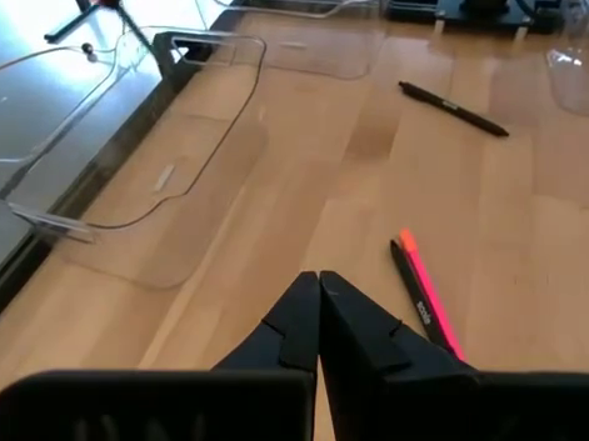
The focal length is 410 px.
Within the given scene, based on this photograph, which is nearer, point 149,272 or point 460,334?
point 460,334

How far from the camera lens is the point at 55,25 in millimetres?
2724

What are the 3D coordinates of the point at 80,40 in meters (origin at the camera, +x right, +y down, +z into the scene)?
(-1.379, -1.161, 2.559)

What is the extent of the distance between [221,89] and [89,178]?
0.682 ft

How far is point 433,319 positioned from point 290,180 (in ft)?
0.646

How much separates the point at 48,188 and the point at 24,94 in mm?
2292

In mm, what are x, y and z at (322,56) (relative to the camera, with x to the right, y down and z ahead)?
(38, -229, 568)

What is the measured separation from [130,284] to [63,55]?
8.873ft

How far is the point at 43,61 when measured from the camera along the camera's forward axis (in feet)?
7.980

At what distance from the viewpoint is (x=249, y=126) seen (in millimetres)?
486

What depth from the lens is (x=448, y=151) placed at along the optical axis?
0.437 m

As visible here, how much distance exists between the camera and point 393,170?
42.5cm

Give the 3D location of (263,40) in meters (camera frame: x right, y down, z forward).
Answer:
(-0.047, -0.267, 0.601)

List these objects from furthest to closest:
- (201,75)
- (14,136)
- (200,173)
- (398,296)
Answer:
(14,136) → (201,75) → (200,173) → (398,296)

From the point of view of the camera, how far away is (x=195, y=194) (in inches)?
16.74

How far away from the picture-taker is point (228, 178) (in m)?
0.436

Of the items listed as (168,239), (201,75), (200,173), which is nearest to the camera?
(168,239)

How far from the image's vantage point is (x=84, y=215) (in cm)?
41.7

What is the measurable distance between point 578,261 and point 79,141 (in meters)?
0.534

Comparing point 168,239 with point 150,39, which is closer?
point 168,239

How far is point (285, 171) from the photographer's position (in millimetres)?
435

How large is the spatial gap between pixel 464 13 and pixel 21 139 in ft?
6.987

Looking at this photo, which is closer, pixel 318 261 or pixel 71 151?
pixel 318 261
